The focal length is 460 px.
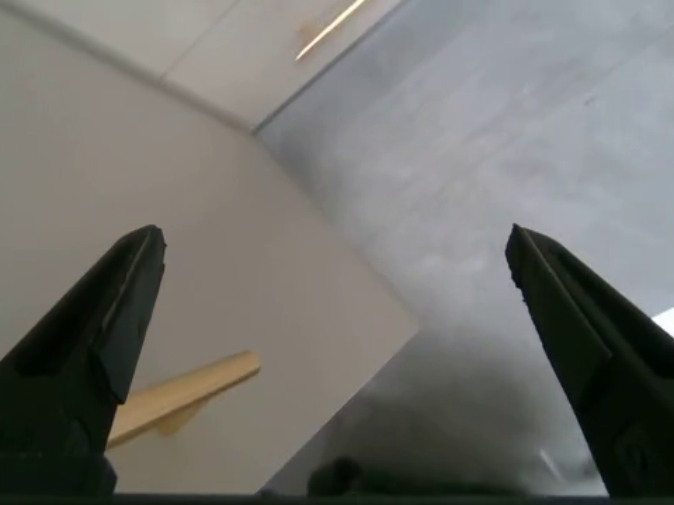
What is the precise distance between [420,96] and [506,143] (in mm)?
152

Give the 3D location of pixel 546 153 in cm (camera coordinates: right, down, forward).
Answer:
(30.5, -14.5, 69.2)

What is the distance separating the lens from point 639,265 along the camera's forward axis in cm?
66.1

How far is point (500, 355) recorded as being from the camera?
714 millimetres

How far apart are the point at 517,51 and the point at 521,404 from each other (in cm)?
53.1

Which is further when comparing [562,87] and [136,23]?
[562,87]

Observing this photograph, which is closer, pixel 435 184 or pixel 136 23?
pixel 136 23

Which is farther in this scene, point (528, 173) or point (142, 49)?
point (528, 173)

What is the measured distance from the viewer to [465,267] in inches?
28.39

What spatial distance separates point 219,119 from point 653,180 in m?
0.60

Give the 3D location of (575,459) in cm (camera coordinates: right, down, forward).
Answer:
(35.1, 30.7, 70.3)

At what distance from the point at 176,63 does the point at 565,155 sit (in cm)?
54.6

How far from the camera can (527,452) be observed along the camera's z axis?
0.72 metres

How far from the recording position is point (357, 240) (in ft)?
2.54

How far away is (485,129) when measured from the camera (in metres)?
0.71

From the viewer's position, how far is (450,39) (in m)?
0.72

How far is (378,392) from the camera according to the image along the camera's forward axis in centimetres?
76.6

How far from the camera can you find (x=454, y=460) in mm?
743

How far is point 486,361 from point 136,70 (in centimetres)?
62.1

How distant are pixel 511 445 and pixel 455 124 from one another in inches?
19.82

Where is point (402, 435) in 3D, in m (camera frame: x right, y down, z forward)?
(0.105, 0.299, 0.758)
